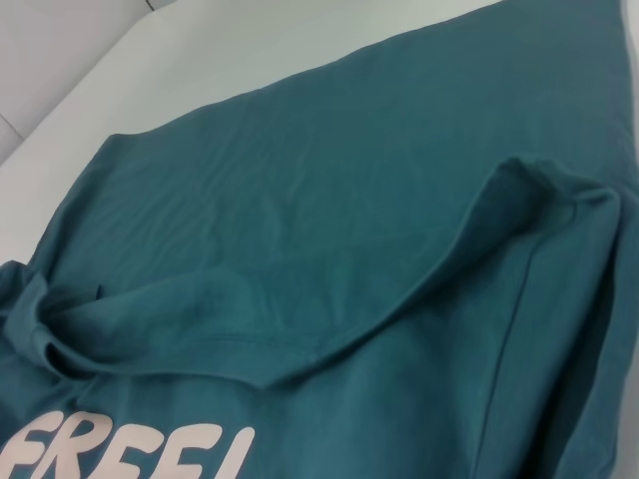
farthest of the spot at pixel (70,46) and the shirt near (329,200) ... spot at pixel (70,46)
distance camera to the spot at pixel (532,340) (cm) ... 25.8
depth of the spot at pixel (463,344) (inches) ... 10.8
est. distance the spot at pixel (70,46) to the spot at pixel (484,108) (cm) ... 84.3
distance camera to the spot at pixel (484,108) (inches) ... 15.8
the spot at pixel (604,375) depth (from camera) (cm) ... 23.6
